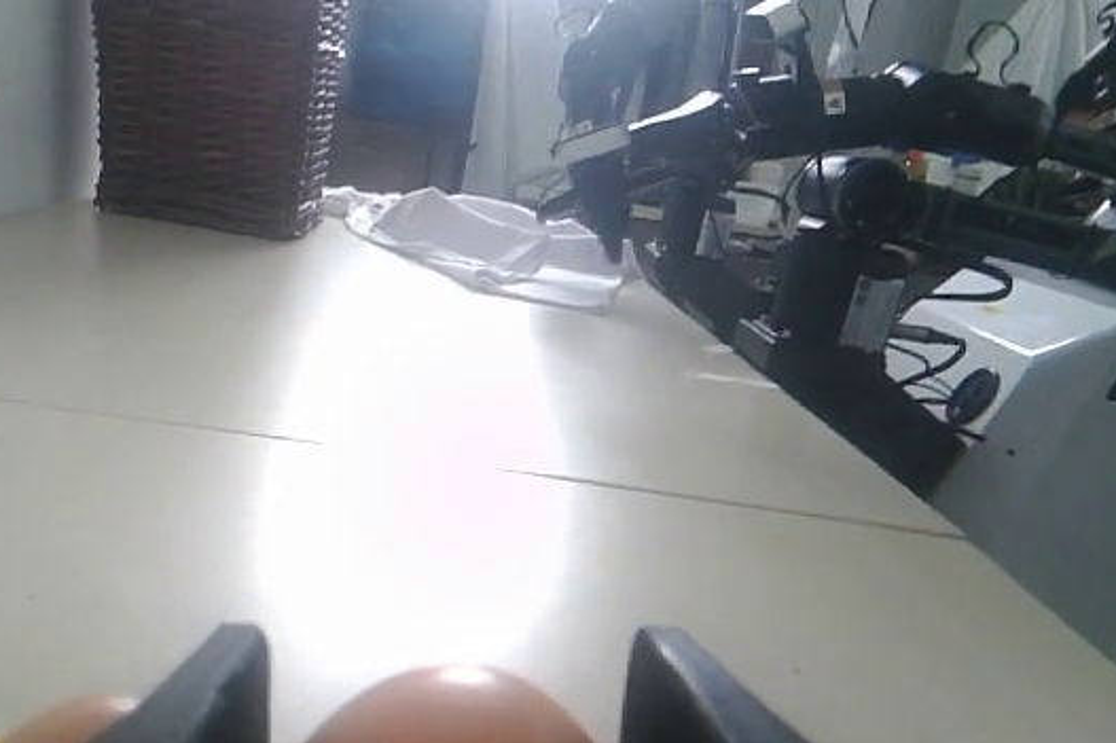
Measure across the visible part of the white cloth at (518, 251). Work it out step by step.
Physical size ≈ 36.8 cm
Edge pixels: (344, 217), (622, 272)
Size in the image = √((622 − 344)² + (272 − 217)²) = 283 px
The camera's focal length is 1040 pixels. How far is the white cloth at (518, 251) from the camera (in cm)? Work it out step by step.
Distance = focal length × physical size ÷ size in the image = 1040 × 36.8 ÷ 283 = 135.2 cm
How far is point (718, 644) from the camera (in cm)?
40.6
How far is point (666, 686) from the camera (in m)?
0.099
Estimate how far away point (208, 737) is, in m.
0.094
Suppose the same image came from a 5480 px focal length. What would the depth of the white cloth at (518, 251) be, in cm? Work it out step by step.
Distance = focal length × physical size ÷ size in the image = 5480 × 36.8 ÷ 283 = 712.6 cm
